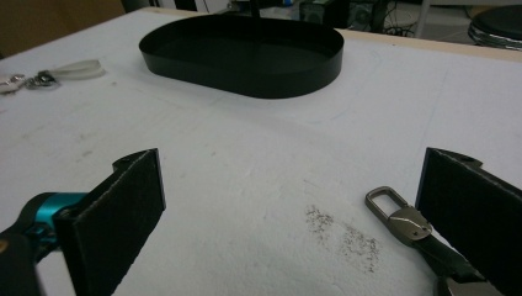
If the camera panned right, would the metal clip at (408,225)'s distance from the centre of the view grow? Answer: No
Is the metal clip less or more of a hazard to an arm working on the left side of the view than to one on the right? Answer: Less
